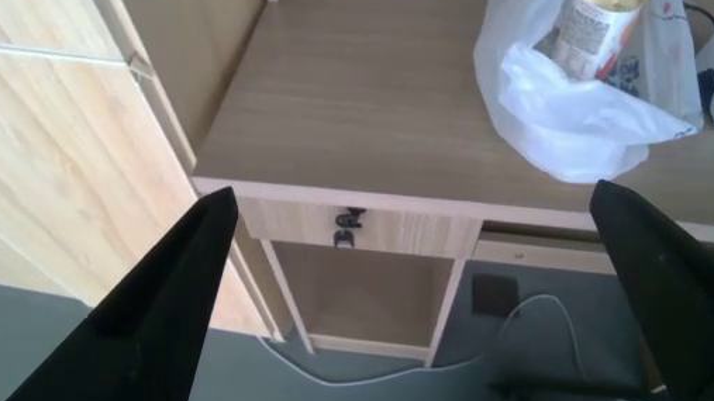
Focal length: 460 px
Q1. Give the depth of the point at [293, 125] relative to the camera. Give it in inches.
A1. about 21.1 inches

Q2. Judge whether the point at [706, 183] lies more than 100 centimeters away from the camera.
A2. nope

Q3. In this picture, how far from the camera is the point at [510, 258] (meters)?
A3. about 0.582 meters

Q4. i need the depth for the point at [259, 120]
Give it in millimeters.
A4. about 544 millimeters

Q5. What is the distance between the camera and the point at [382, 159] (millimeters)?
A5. about 505 millimeters

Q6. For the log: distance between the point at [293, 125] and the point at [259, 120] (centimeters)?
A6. about 4.1 centimeters

